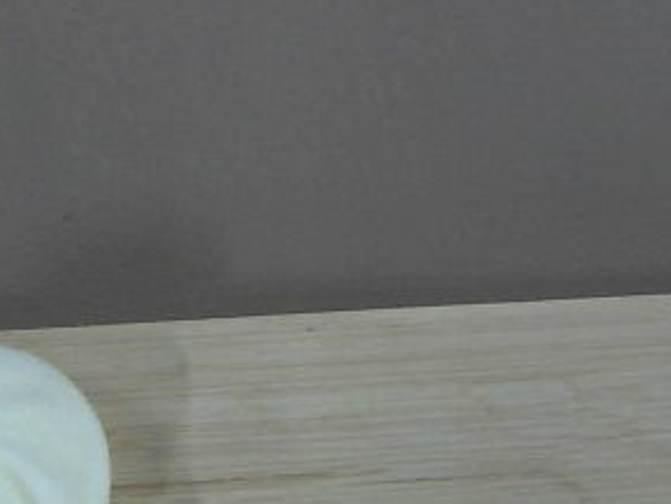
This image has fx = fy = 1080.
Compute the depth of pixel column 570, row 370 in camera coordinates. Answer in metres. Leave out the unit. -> 0.264
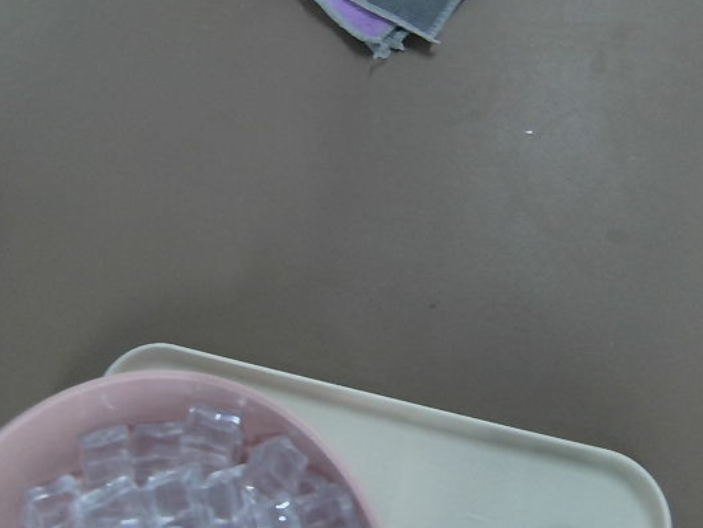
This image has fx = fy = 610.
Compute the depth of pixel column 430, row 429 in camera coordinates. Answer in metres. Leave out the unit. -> 0.331
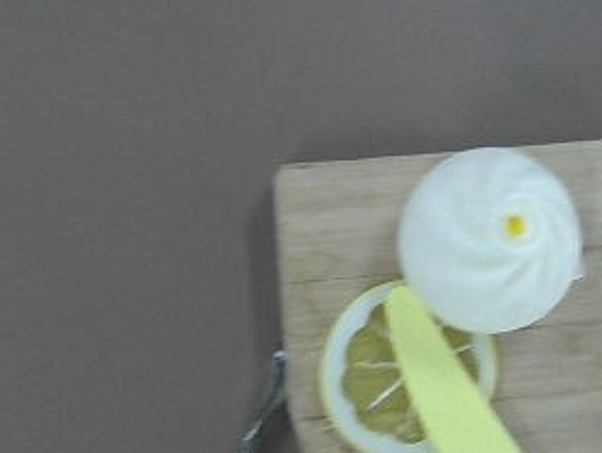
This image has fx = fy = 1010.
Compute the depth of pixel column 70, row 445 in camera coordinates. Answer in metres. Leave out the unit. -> 0.338
